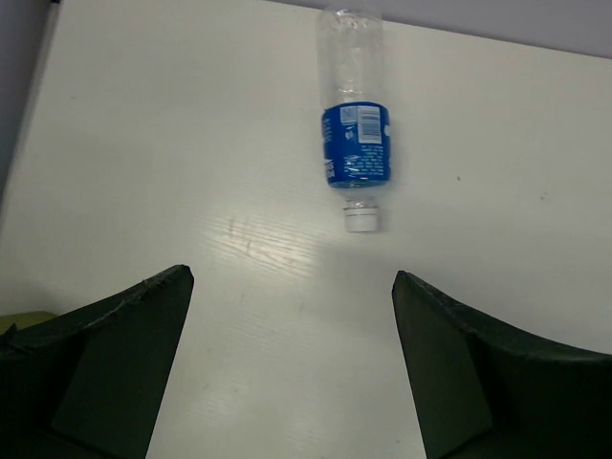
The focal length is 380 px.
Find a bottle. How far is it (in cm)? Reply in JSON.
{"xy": [349, 28], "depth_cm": 37.5}
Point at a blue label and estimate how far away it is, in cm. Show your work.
Position in the image: (356, 126)
Endpoints: (355, 102), (358, 185)
Apparent size = √((358 − 355)² + (185 − 102)²) = 83 px
True size ≈ 7.0 cm
Depth = focal length × true size ÷ apparent size = 380 × 7.0 ÷ 83 = 32.0 cm
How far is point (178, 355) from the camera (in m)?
0.394
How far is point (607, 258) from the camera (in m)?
0.343
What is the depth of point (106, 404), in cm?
8.9
